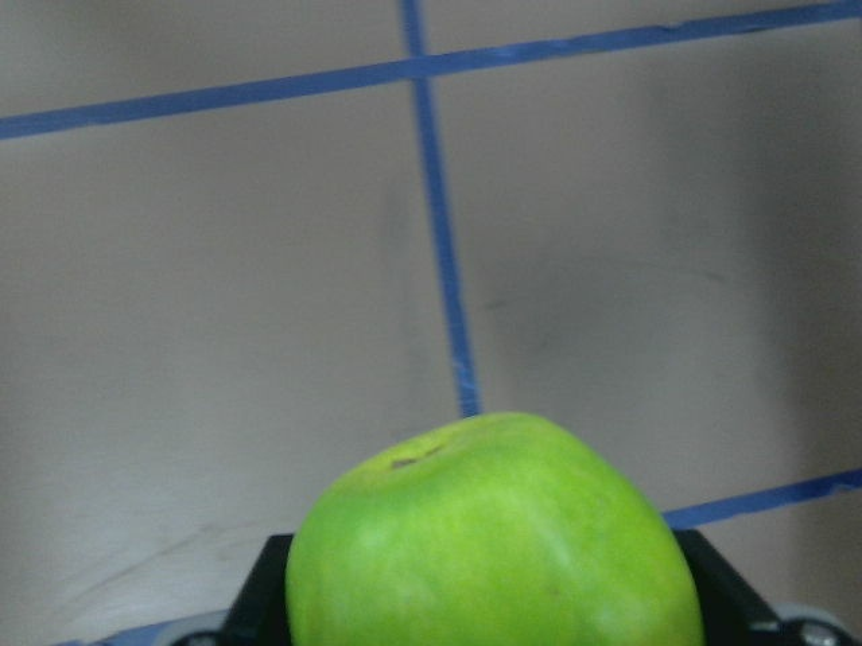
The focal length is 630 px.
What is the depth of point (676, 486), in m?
0.30
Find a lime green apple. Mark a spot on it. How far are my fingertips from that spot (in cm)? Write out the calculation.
Where the fingertips would meet: at (480, 550), depth ≈ 16.0 cm
Lime green apple: at (489, 530), depth ≈ 12.6 cm
Ahead = object depth - fingertip depth = 12.6 - 16.0 = -3.4 cm
Right of the fingertips ≈ -0.1 cm
Down from the fingertips ≈ -1.6 cm
Straight-line distance = √(ahead² + right² + down²) = √((-3.4)² + (-0.1)² + (-1.6)²) = 3.8 cm
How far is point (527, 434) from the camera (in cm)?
15.6
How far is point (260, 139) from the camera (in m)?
0.29
